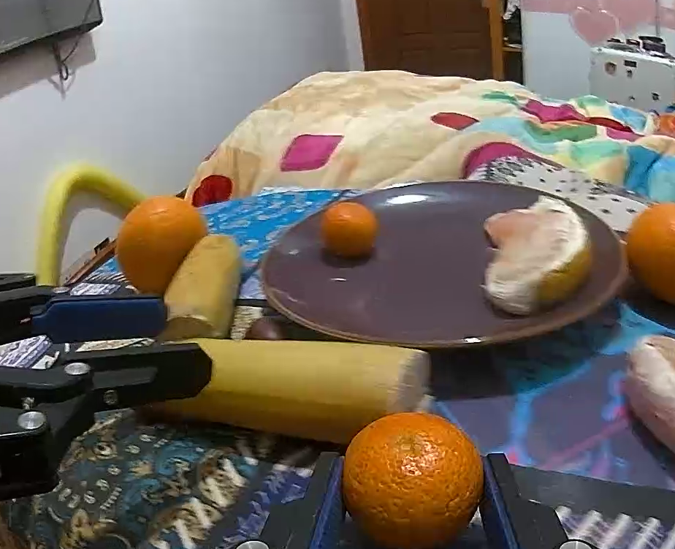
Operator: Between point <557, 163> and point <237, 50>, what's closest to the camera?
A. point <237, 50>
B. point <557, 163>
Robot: B
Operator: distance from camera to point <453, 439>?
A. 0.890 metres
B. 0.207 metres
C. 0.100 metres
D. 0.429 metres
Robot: C
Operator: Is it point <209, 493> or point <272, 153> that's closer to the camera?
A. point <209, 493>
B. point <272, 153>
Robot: A
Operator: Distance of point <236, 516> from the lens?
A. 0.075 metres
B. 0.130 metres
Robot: B
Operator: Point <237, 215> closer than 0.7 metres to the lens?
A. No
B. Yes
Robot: B
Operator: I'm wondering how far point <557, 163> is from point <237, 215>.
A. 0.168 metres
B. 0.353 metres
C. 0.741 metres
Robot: B
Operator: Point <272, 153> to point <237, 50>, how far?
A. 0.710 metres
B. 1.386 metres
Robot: B
